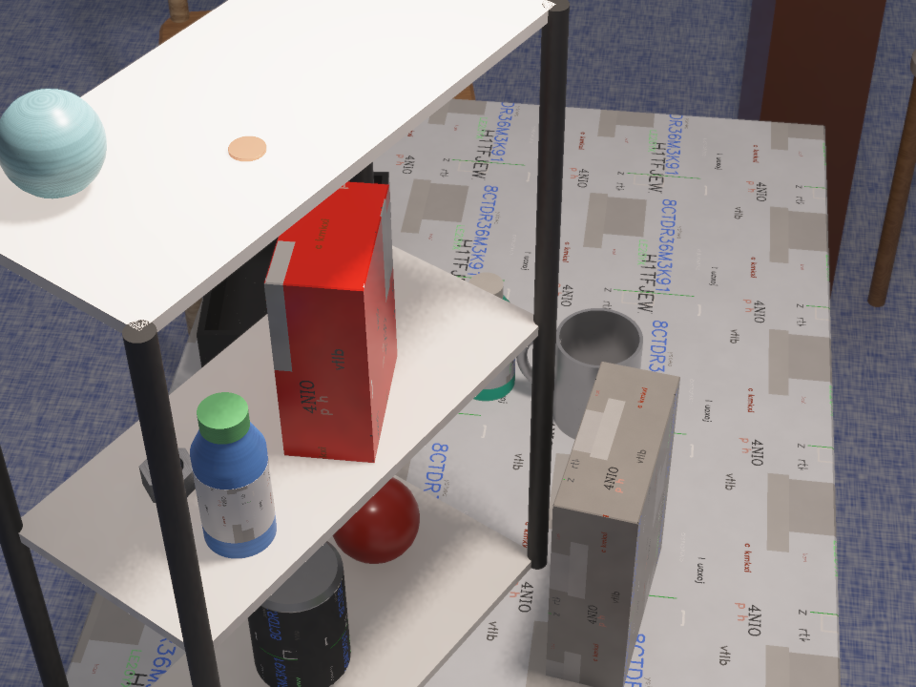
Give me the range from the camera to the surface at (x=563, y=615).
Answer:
The picture puts the surface at (x=563, y=615) at a depth of 1.26 metres.
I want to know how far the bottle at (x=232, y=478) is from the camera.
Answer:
The bottle at (x=232, y=478) lies at roughly 1.01 metres from the camera.
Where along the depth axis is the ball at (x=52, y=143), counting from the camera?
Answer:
Looking through the camera, the ball at (x=52, y=143) is about 0.87 metres away.
